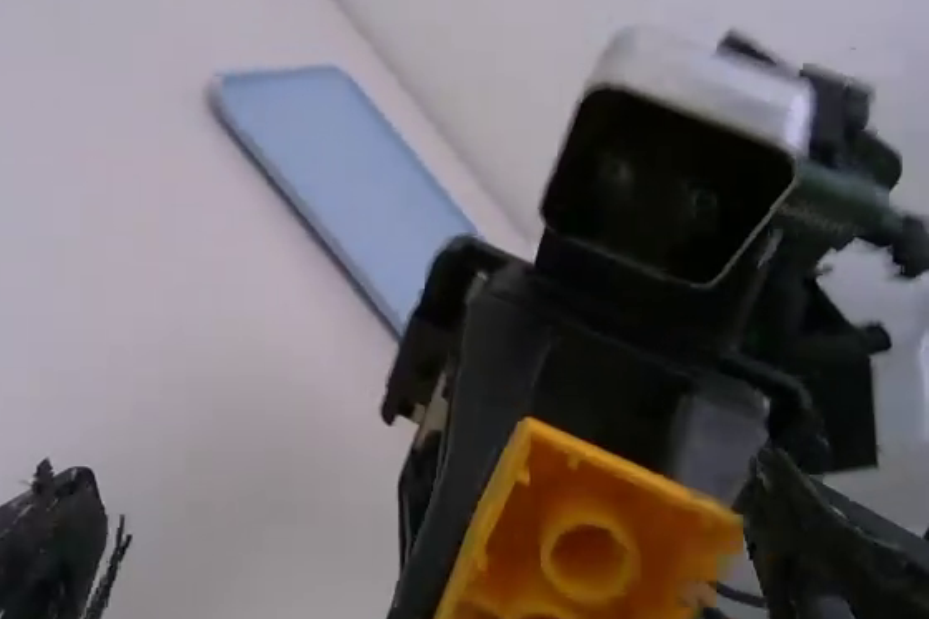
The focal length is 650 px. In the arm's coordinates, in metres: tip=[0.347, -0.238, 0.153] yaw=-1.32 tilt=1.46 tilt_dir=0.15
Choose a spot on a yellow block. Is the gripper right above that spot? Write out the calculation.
Yellow block: at (591, 556)
Where the gripper would land: (415, 503)
Offset right in the image: about 0.017 m
Offset up in the image: about -0.009 m
Image right, in the arm's axes = (cos(yaw), sin(yaw)) = (cos(-1.32), sin(-1.32)) = (0.248, -0.969)
Image up, in the arm's axes = (-sin(yaw), cos(yaw)) = (0.969, 0.248)
Move = offset right * image right + offset up * image up = 0.017 * (0.248, -0.969) + (-0.009) * (0.969, 0.248) = (-0.005, -0.019) m
Goal = tip + move = (0.347, -0.238) + (-0.005, -0.019) = (0.342, -0.257) m
Distance to move = sqrt((-0.005)^2 + (-0.019)^2) = 0.01965 m
Lined up (within 0.02 m)? 0.01965 < 0.02, so yes
